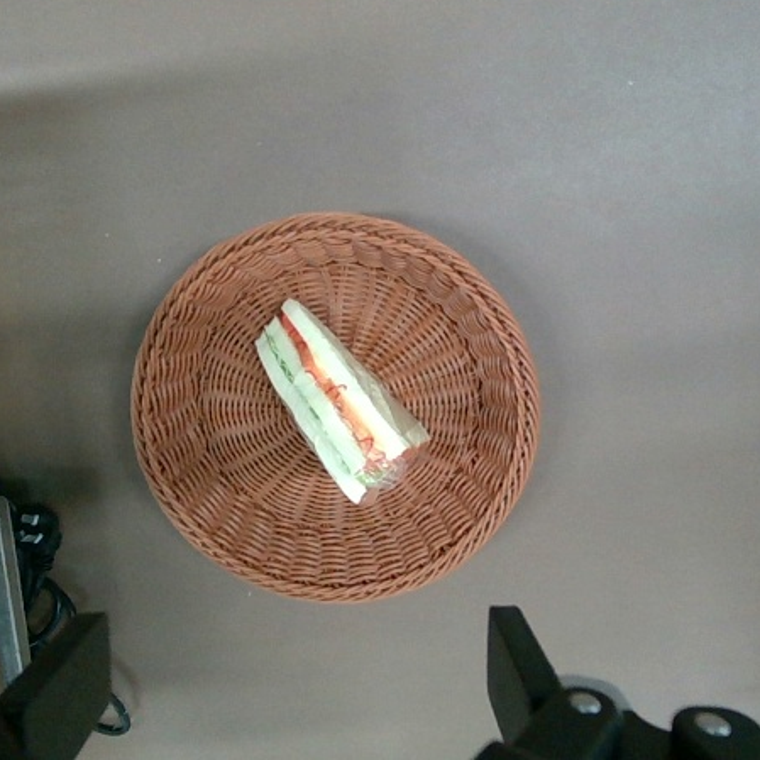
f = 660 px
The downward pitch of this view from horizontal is 75°.
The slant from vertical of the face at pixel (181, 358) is 29°.
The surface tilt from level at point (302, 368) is 46°.
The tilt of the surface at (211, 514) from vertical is 32°.
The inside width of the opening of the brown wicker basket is 272 mm.
